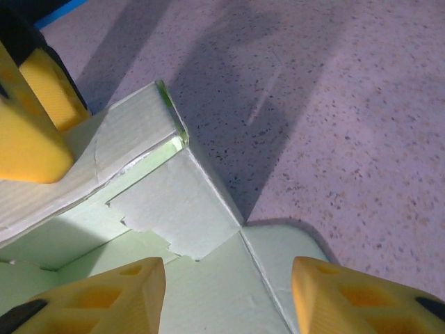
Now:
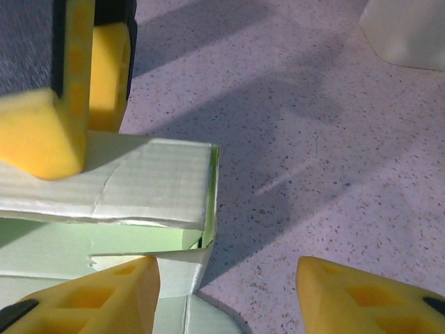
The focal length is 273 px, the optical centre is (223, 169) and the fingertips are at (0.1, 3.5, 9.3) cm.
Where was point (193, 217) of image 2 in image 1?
[167, 132]
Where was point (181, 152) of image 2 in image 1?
[135, 101]
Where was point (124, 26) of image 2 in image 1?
[41, 51]
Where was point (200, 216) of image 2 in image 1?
[171, 127]
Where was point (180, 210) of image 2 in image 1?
[155, 135]
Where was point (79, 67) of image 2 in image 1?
[14, 80]
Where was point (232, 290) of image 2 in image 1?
[273, 204]
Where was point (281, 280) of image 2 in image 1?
[310, 171]
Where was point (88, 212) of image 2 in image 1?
[95, 183]
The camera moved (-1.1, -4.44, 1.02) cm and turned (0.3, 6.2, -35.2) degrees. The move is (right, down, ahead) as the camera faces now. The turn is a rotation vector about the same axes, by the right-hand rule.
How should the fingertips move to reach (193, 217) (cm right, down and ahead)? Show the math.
Same point in image 1: (167, 132)
Lens distortion: small
Without the rotation = (167, 132) rotated by (-0.3, -6.2, 35.2) degrees = (170, 98)
Disparity in y = 98 - 217 = -119 px
Pixels from centre = 98 - 169 = -71 px
Depth = (focal length * move down - pixels from centre * move ahead) / disparity = (273 * (-4.44) - (-71) * 1.02) / (-119) = (-1212.12 - (-72.42)) / (-119) = -1139.7 / (-119) = 9.6 cm
Right of the camera = (x - centre x) * depth / focal length = (193 - 223) * 9.6 / 273 = -1.1 cm
Down from the camera = (y - centre y) * depth / focal length = (217 - 169) * 9.6 / 273 = 1.7 cm
From the fingertips = (right, down, depth) - fingertips = (-1.1, 1.7, 9.6) - (0.1, 3.5, 9.3) = (-1.2, -1.8, 0.3) cm
Between the fingers? maybe
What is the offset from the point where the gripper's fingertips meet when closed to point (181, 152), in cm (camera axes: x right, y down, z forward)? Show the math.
Same point in image 1: (135, 101)
Lens distortion: small
Without the rotation = (135, 101) rotated by (-0.3, -6.2, 35.2) degrees = (161, 52)
Disparity in y = 52 - 152 = -100 px
Pixels from centre = 52 - 169 = -117 px
Depth = (focal length * move down - pixels from centre * move ahead) / disparity = (273 * (-4.44) - (-117) * 1.02) / (-100) = (-1212.12 - (-119.34)) / (-100) = -1092.78 / (-100) = 10.9 cm
Right of the camera = (x - centre x) * depth / focal length = (181 - 223) * 10.9 / 273 = -1.7 cm
Down from the camera = (y - centre y) * depth / focal length = (152 - 169) * 10.9 / 273 = -0.7 cm
From the fingertips = (right, down, depth) - fingertips = (-1.7, -0.7, 10.9) - (0.1, 3.5, 9.3) = (-1.8, -4.2, 1.6) cm
Between the fingers? no
